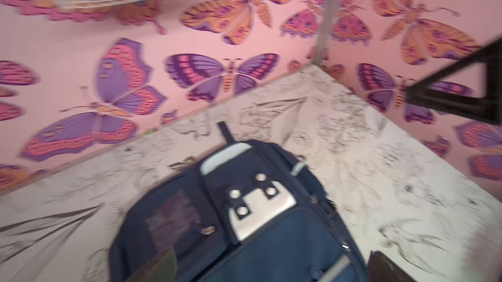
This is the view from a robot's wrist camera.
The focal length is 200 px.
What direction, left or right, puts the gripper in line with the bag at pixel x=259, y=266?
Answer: left
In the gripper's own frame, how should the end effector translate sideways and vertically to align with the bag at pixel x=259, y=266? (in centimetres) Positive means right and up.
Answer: -1.4, -18.0
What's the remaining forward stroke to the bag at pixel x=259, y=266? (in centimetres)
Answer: 12.2
